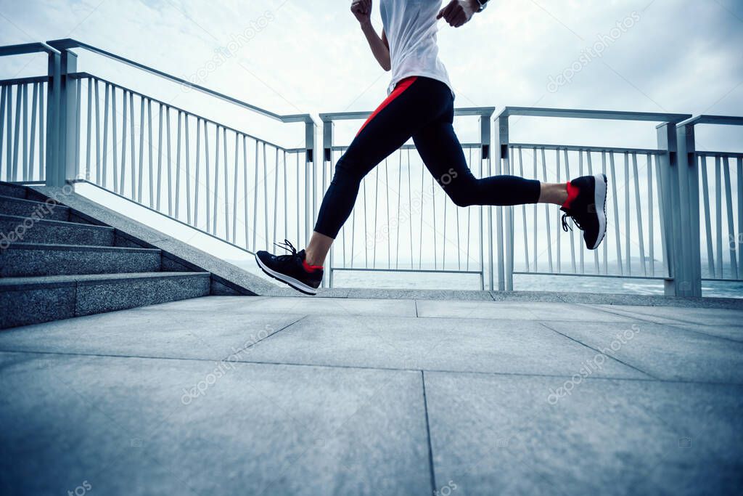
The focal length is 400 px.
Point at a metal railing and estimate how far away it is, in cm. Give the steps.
Pixel: (621, 205)
Endpoints: (496, 223), (670, 184)
Apparent size = √((670 - 496)² + (223 - 184)²) = 178 px
Actual size ≈ 99.2 cm
Depth = focal length × actual size / apparent size = 400 × 99.2 / 178 = 222.9 cm
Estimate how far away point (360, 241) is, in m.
2.384
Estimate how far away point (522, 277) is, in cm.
222.6
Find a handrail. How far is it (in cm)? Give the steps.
Pixel: (179, 80)
Endpoints: (52, 40), (313, 123)
Apparent size = √((313 - 52)² + (123 - 40)²) = 274 px
Actual size ≈ 168.1 cm
Depth = focal length × actual size / apparent size = 400 × 168.1 / 274 = 245.4 cm
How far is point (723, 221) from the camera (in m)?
2.175
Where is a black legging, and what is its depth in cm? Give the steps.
Pixel: (431, 144)
Endpoints: (339, 159), (538, 181)
Apparent size = √((538 - 339)² + (181 - 159)²) = 200 px
Actual size ≈ 62.0 cm
Depth = focal length × actual size / apparent size = 400 × 62.0 / 200 = 124.0 cm
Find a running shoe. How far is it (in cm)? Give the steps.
Pixel: (587, 208)
Endpoints: (585, 176), (589, 249)
Apparent size = √((589 - 585)² + (249 - 176)²) = 73 px
Actual size ≈ 25.9 cm
Depth = focal length × actual size / apparent size = 400 × 25.9 / 73 = 141.9 cm
